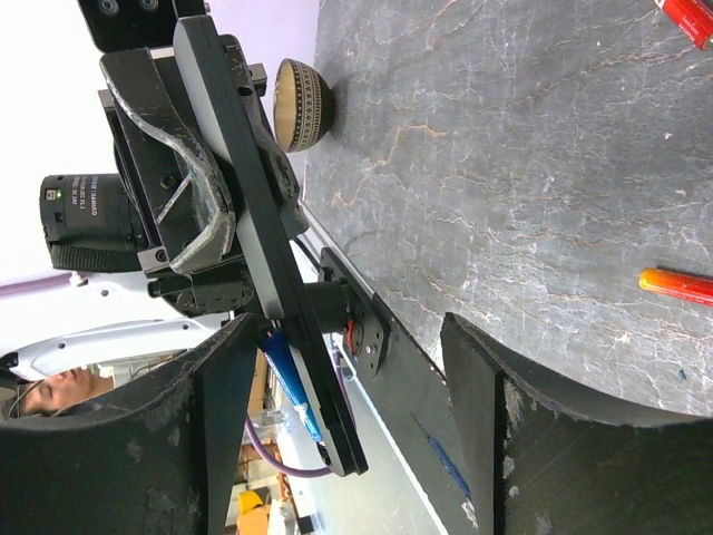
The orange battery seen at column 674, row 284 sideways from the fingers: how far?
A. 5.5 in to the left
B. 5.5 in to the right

B. 5.5 in to the right

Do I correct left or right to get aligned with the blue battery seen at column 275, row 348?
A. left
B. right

A. left

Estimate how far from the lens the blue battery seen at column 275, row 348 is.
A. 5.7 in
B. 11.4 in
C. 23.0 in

A. 5.7 in

